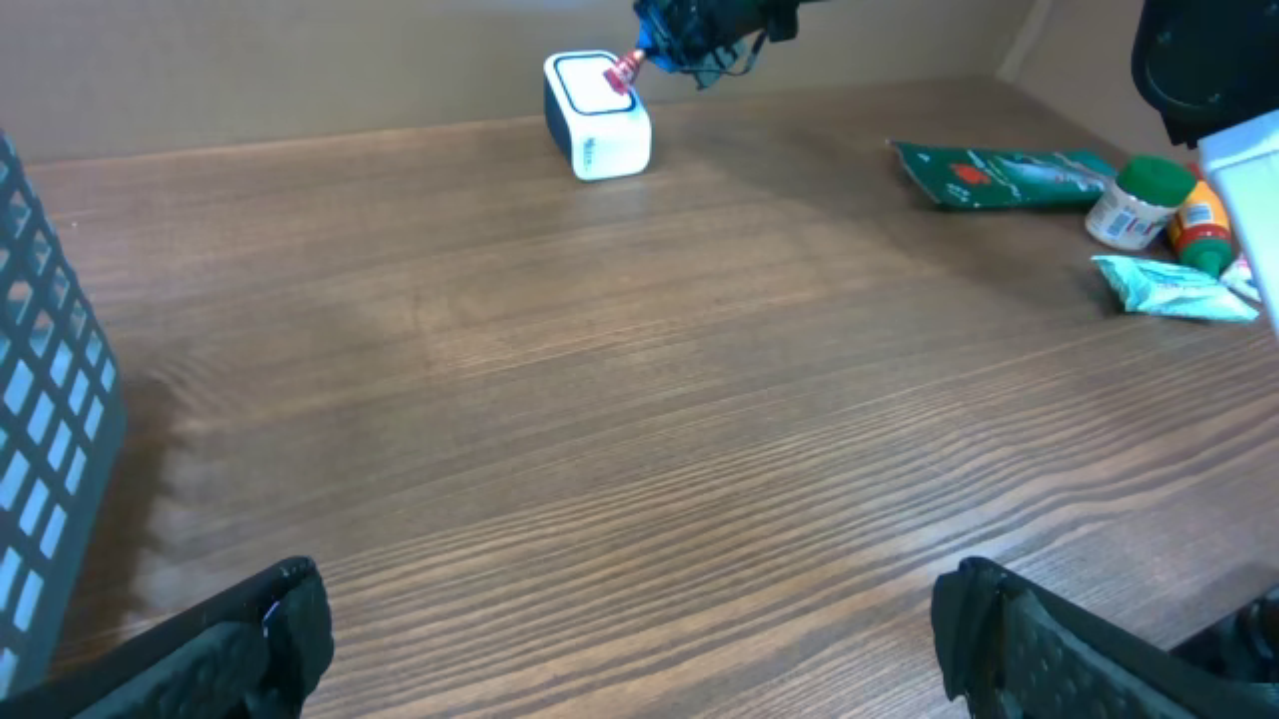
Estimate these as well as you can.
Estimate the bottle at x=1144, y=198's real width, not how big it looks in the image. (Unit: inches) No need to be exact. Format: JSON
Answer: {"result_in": 3}
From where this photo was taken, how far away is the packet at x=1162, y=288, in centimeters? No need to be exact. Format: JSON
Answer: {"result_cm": 61}
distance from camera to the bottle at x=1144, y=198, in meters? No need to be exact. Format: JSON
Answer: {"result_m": 0.66}
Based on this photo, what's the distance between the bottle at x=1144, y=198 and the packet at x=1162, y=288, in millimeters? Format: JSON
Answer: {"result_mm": 116}
